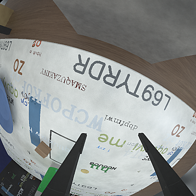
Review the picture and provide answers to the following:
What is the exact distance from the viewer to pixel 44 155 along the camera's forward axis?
0.145 m

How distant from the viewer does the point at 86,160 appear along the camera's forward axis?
16.2 cm

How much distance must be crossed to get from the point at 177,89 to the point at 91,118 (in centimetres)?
109.1

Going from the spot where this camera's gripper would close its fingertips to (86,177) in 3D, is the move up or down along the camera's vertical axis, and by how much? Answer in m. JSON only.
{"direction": "down", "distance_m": 0.186}

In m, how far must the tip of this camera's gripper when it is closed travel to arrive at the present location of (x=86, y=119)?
0.051

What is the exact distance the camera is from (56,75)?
124 mm

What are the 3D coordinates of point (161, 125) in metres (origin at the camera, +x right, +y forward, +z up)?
(0.118, 0.128, -0.052)

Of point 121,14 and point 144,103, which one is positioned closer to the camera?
point 144,103

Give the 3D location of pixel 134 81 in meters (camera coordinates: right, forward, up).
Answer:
(0.051, 0.116, 0.024)

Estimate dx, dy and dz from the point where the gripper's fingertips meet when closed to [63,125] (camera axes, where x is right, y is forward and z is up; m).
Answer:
(-0.081, 0.041, -0.002)

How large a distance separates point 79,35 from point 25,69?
2.615ft

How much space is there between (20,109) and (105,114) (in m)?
0.197

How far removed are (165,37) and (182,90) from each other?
0.849m

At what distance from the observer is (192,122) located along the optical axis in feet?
0.392

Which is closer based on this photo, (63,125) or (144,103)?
(144,103)

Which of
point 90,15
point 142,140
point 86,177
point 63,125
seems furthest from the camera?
point 90,15

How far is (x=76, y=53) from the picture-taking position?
0.376 ft

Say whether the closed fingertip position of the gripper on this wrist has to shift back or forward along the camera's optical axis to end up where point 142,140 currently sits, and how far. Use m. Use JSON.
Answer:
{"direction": "back", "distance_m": 0.017}

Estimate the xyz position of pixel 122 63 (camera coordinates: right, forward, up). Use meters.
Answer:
(0.219, 0.731, 0.309)

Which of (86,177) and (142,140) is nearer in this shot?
(142,140)

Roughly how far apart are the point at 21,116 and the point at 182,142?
41.8cm

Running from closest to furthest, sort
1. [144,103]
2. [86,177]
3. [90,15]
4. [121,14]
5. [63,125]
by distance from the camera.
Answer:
[144,103] → [63,125] → [86,177] → [121,14] → [90,15]

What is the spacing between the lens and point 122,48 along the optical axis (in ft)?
2.290

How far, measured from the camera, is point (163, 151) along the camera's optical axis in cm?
14.3

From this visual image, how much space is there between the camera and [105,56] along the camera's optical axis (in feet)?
2.398

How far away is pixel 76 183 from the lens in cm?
20.7
